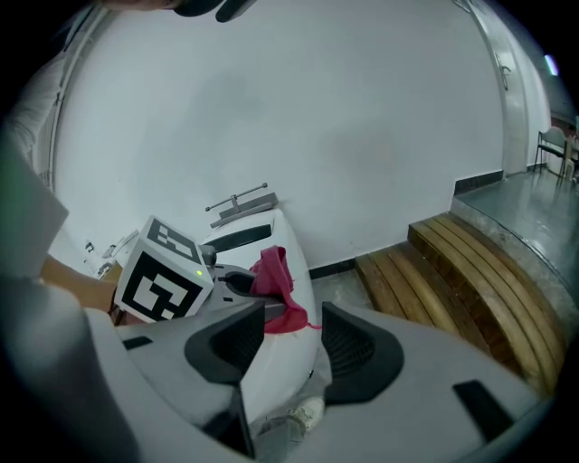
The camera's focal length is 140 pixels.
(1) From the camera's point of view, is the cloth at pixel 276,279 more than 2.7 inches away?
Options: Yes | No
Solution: Yes
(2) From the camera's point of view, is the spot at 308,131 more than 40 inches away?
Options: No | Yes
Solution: No
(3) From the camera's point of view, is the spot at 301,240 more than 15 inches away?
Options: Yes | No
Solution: Yes
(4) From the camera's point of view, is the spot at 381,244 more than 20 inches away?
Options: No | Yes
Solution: Yes
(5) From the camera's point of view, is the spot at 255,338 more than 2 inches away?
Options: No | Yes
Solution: Yes
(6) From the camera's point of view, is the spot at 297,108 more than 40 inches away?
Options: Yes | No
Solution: No
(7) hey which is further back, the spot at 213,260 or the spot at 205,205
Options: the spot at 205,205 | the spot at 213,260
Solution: the spot at 205,205
